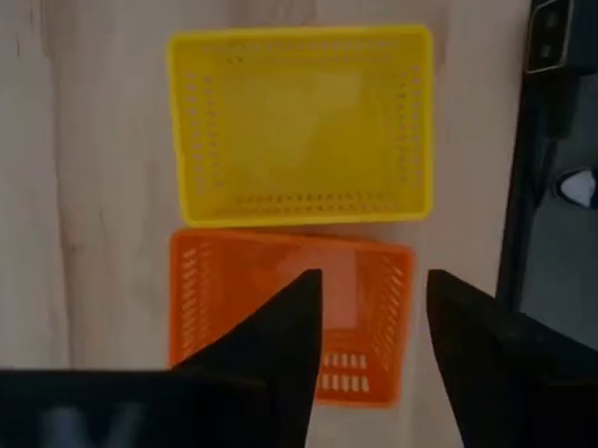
The yellow basket @ [302, 100] is approximately 15 cm in width.
The orange basket @ [232, 266] has a depth from the camera of 32 cm.
Relative to the camera, the yellow basket @ [302, 100] sits at a depth of 29 cm.
From the orange basket @ [232, 266] to the yellow basket @ [302, 100] it is 13 cm.
